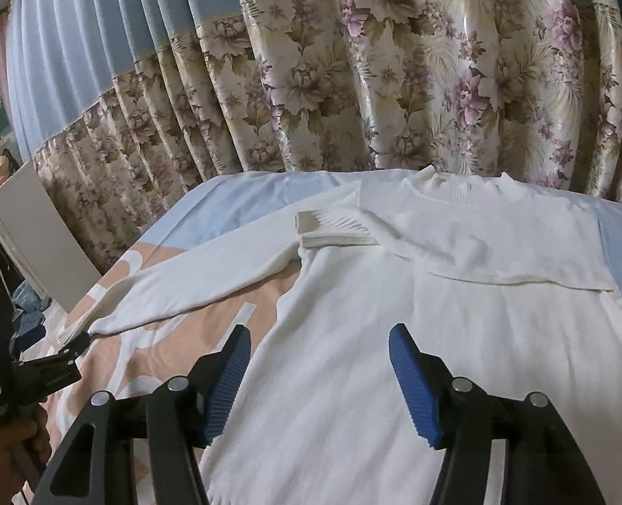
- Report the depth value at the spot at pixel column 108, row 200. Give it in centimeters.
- The depth is 123.4 centimeters.
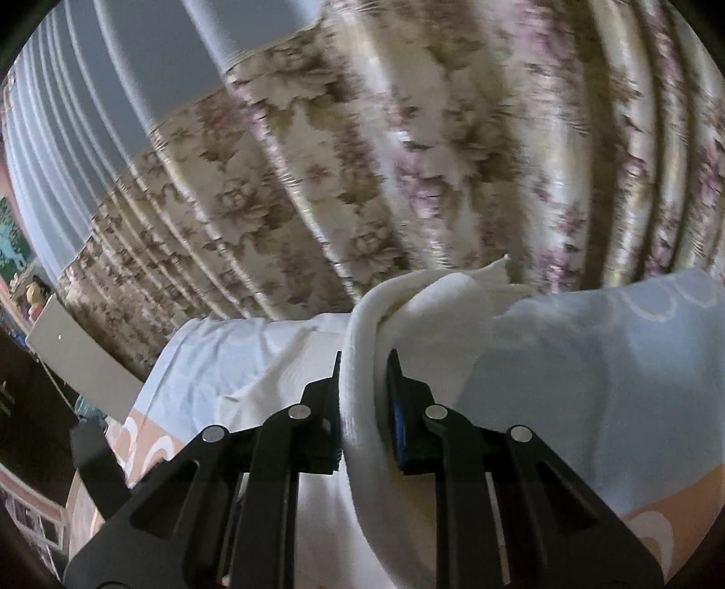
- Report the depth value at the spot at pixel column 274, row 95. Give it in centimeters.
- The depth is 34.6 centimeters.
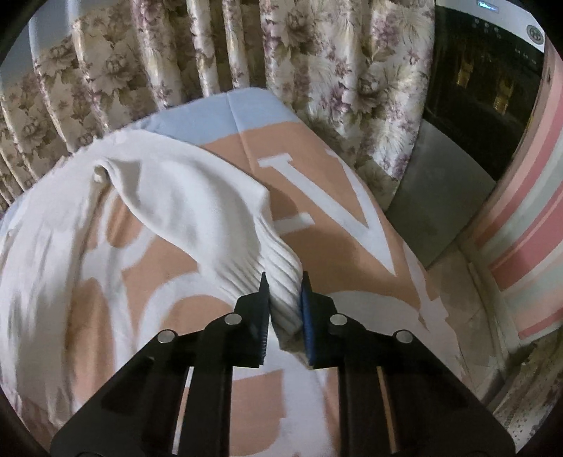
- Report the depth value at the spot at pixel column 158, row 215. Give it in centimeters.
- The depth is 18.8 centimeters.
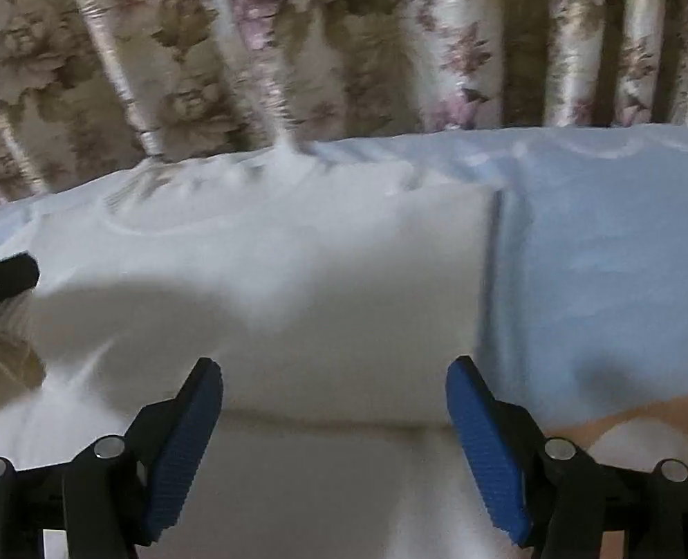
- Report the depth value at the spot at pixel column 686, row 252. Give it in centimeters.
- The depth is 19.8 centimeters.
